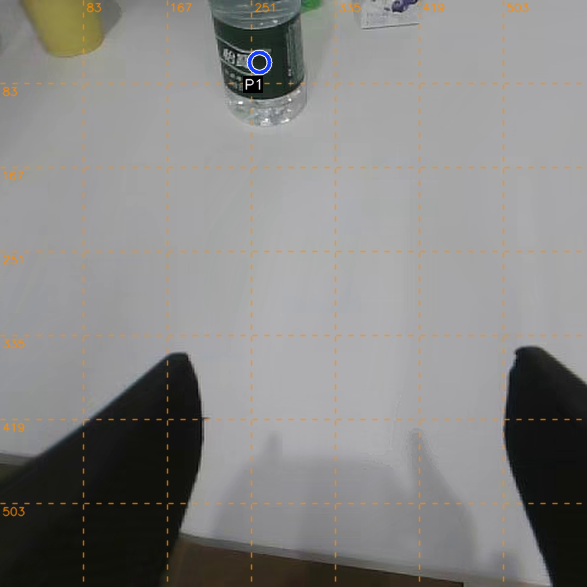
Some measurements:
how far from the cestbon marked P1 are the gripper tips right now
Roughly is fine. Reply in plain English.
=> The cestbon marked P1 is located 0.31 m from the end effector's fingertips.
